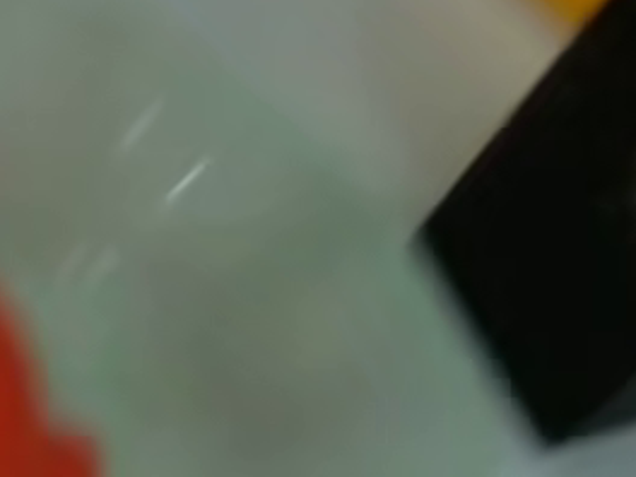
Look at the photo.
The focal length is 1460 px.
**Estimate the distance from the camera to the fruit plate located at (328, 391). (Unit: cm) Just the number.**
34.9

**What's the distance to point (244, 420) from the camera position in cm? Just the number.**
33.8

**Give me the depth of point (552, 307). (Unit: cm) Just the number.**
36.6

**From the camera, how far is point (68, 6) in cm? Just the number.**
36.4

